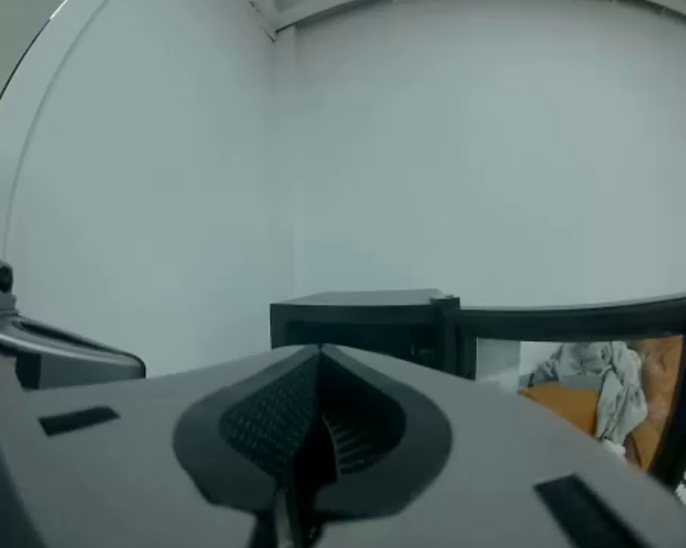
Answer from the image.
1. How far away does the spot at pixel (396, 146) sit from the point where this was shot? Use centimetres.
Looks like 85.3 cm.
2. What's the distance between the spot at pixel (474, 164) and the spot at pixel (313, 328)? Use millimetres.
That's roughly 825 mm.
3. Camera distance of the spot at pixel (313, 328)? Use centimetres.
Depth: 56.8 cm.
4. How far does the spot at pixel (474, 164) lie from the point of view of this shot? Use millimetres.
Somewhere near 762 mm.
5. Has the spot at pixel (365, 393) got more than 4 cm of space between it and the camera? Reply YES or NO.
YES.
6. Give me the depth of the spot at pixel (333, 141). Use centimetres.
Estimated at 93.5 cm.
